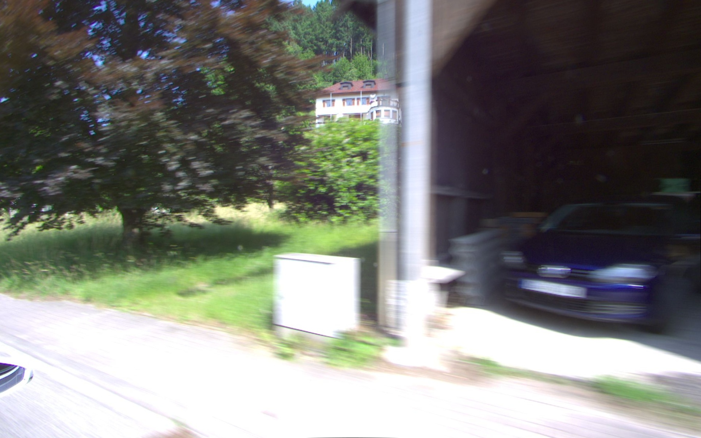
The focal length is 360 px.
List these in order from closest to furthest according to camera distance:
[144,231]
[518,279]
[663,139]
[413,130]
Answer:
[413,130]
[518,279]
[144,231]
[663,139]

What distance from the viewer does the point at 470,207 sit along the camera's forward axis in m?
6.83

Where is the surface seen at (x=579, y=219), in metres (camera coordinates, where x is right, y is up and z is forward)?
(3.71, 0.09, 5.81)

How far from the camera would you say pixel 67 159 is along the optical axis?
7.07m

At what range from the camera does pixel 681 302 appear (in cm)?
359

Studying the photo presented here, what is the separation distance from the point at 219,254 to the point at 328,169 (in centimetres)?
745

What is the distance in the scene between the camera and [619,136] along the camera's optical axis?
1233 cm

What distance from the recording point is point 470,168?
6.70 meters

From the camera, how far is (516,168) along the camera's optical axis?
11275 millimetres

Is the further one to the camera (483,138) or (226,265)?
(226,265)

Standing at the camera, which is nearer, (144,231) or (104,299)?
(104,299)

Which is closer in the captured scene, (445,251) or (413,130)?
(413,130)

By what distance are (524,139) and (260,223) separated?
1173cm

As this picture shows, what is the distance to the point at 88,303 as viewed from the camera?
6.41 m

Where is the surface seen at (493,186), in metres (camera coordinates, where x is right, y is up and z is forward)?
(3.07, 0.81, 7.72)

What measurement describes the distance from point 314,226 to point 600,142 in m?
12.1

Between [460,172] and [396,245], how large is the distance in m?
2.53

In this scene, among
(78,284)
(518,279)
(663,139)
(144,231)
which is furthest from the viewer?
(663,139)

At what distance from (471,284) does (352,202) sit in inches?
439

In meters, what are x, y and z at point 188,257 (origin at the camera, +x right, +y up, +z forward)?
(-4.19, -0.79, 9.27)

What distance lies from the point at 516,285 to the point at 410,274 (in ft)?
5.39

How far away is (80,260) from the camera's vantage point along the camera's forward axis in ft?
28.3

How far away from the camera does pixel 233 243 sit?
1196 cm
